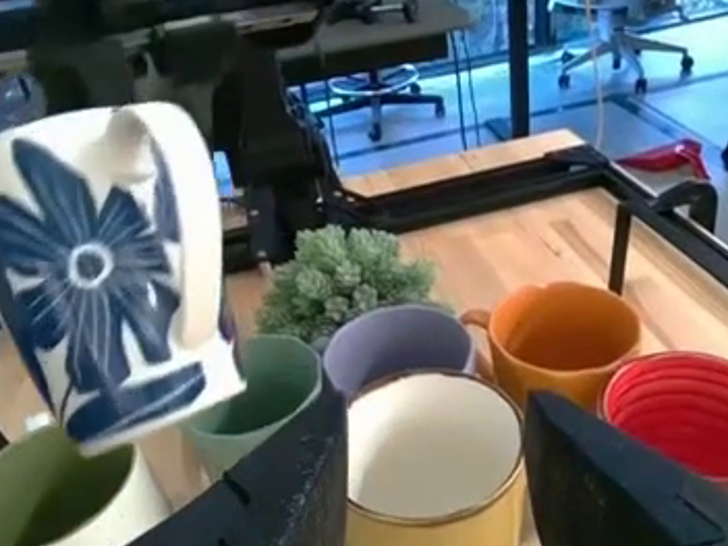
**Question:** If the white handle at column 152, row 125 were slid straight up to the top edge of the photo, would it still be in the left half?
**Answer:** yes

**Question:** With one ping from a sonar on the camera, would it pick up the echo off the white handle before the one off the teal mug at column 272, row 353?
**Answer:** yes

**Question:** If this photo were rotated 180 degrees, which side would the white handle be on, right or left?
**Answer:** right

**Question:** Lowering the maximum range of a depth filter until one of the white handle or the teal mug is dropped, which goes first?
**Answer:** the teal mug

**Question:** Sweeping upward from the bottom border of the picture, would the white handle be reached before the teal mug?
**Answer:** no

